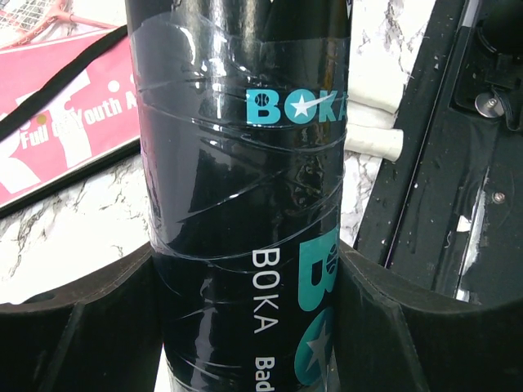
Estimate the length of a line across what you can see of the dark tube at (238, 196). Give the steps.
True size ≈ 5.7 cm
Edge pixels: (149, 196), (341, 196)
Size in pixels = 341 - 149 = 192 px
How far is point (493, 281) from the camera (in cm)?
27.9
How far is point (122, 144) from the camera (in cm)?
31.7
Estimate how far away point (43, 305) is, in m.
0.069
